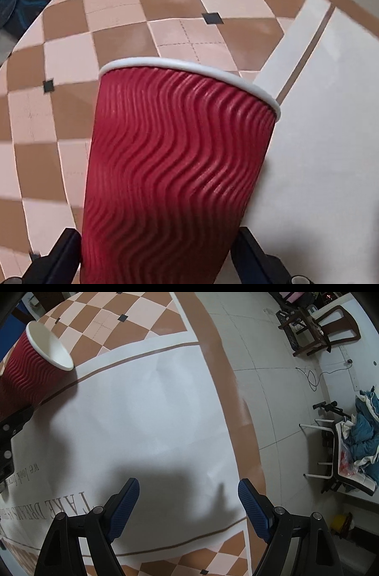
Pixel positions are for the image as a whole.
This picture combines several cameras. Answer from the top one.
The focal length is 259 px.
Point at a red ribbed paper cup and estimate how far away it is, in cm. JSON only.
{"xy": [171, 197], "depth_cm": 8.5}
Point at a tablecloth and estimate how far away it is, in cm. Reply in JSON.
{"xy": [343, 138], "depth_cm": 14.0}
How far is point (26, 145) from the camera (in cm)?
20.0
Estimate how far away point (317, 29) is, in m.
0.150
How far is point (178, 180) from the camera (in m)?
0.084
